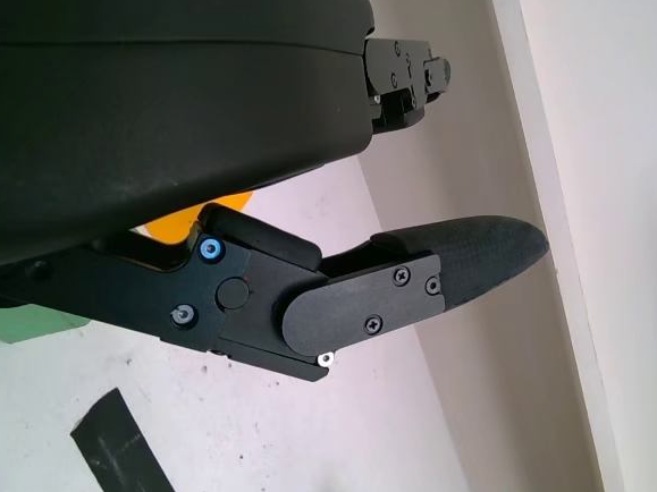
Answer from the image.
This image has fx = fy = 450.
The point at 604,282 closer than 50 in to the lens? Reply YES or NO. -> YES
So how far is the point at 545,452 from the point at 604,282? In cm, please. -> 26.2 cm
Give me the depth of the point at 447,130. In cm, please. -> 53.8 cm
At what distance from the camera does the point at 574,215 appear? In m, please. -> 0.528 m
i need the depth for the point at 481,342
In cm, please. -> 60.3 cm
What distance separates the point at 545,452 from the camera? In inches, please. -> 24.6 in
